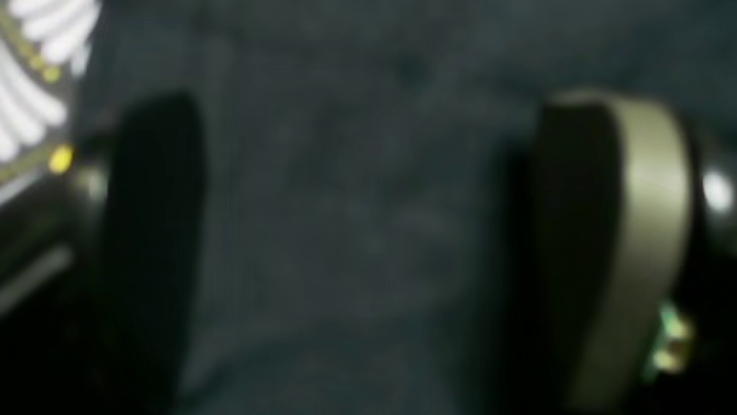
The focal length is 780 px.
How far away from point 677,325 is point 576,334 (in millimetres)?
11

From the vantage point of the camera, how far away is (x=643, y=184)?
0.272 feet

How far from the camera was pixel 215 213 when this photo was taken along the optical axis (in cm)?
12.1

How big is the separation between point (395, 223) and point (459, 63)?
0.029 meters

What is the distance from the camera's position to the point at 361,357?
0.118 m

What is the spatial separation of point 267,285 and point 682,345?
2.40 inches

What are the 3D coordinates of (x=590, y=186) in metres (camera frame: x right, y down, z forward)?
(0.026, -0.002, 0.091)

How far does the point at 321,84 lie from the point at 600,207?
0.179ft

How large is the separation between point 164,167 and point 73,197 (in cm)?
1.6

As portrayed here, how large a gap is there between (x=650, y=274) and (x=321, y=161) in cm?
5.7

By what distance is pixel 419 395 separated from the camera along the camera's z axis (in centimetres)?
11.6

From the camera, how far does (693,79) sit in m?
0.128

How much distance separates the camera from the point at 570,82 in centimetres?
12.8

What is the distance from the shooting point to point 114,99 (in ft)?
0.399

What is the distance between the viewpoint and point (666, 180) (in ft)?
0.271

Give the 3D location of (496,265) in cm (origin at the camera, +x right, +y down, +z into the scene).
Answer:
(2.0, 0.9, 12.1)

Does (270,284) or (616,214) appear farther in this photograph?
(270,284)

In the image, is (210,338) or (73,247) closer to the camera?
(73,247)

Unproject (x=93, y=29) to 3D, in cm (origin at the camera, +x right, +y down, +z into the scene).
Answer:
(-4.4, -2.8, 12.4)

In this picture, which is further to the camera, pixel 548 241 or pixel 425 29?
pixel 425 29

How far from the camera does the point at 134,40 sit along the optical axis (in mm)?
124
